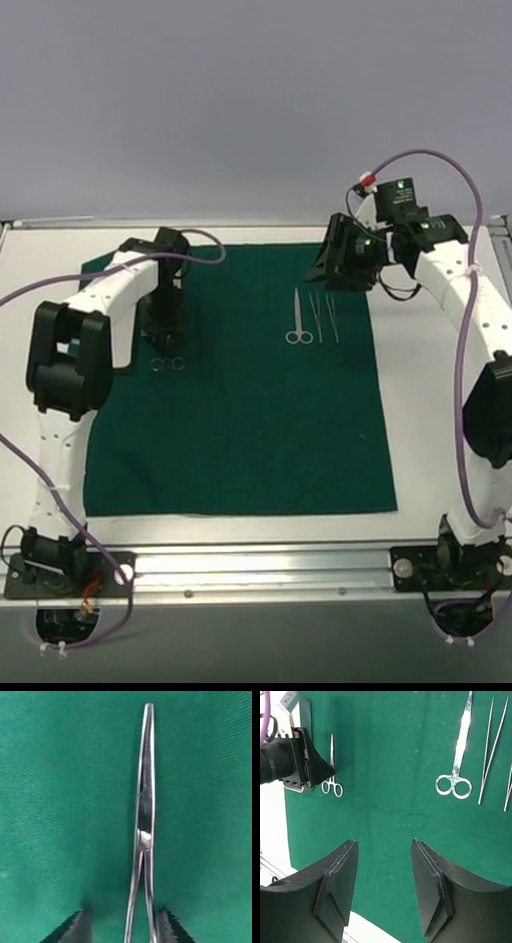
Query: In this picture, how far from the camera is the forceps at [141, 849]? No need to be exact. Use a full sentence.
Result: The forceps at [141, 849] sits 13 cm from the camera.
Query: What is the true 3D distance from the forceps at [141, 849] to the point at [22, 833]? No need to be exact. Use a full sentence.
Result: The estimated distance from the point at [22, 833] to the forceps at [141, 849] is 4 cm.
Query: Of the point at [96, 860] and the point at [134, 940], which is a longer way from the camera? Use a full sentence.
Result: From the camera's viewpoint, the farther of the point at [96, 860] and the point at [134, 940] is the point at [134, 940].
Query: If I'm looking through this camera, how far away is the point at [207, 826]? No need to be exact. Use a full sentence.
Result: From the viewpoint of this photo, the point at [207, 826] is 12 cm away.
Query: Compute the depth of the point at [57, 847] in camera coordinates. No need to be exact. Use a full sentence.
Result: From the viewpoint of this photo, the point at [57, 847] is 13 cm away.
Query: The point at [96, 838] — depth? No need to be exact. Use a full sentence.
Result: The distance between the lens and the point at [96, 838] is 13 cm.
Query: Does the gap between the lens and the point at [173, 858] exceed 30 cm? (yes/no)
Result: No
Query: Based on this photo, what's the distance between the point at [57, 847] and the point at [207, 826]? No need to be exact. Use a full sentence.
Result: The estimated distance from the point at [207, 826] to the point at [57, 847] is 5 cm.
